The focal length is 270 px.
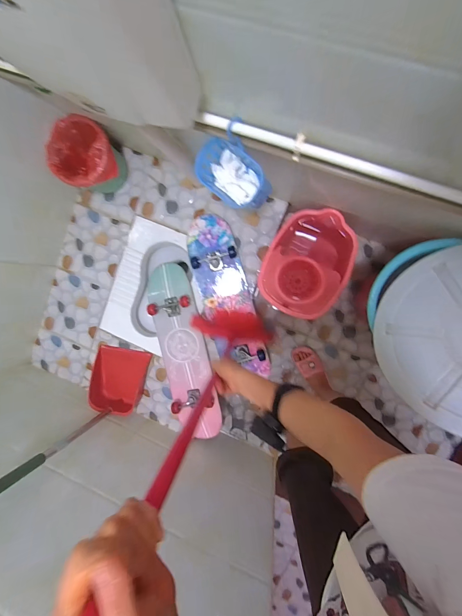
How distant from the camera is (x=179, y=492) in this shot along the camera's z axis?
119.7 centimetres

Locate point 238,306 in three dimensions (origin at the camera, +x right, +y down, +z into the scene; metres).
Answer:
(0.031, -0.005, 1.114)

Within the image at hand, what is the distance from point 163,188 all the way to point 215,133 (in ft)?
1.875

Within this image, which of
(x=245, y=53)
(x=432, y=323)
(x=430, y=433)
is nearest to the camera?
(x=245, y=53)

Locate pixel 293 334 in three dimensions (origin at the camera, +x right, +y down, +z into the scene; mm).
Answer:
(289, 122, 1245)

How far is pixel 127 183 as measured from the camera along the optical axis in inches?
45.18

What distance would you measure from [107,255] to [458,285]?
125.6 centimetres

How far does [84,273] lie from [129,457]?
0.815 m

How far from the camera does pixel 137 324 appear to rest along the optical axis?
1.238m

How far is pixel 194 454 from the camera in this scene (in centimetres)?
132.4

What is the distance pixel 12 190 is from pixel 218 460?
4.863 ft

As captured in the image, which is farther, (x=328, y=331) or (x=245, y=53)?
(x=328, y=331)

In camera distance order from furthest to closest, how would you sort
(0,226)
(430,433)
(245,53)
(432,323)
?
(430,433) → (0,226) → (432,323) → (245,53)

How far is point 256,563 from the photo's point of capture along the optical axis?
32.23 inches

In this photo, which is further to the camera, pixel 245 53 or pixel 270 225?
pixel 270 225

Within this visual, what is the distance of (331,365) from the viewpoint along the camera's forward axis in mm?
1233

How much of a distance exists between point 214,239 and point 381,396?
987 mm

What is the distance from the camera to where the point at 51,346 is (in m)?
1.276

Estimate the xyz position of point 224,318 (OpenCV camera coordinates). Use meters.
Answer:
(-0.026, 0.044, 1.117)

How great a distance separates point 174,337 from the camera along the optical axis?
3.797ft

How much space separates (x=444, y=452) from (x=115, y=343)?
4.870ft

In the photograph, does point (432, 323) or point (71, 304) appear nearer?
point (432, 323)

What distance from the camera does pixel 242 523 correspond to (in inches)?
34.41
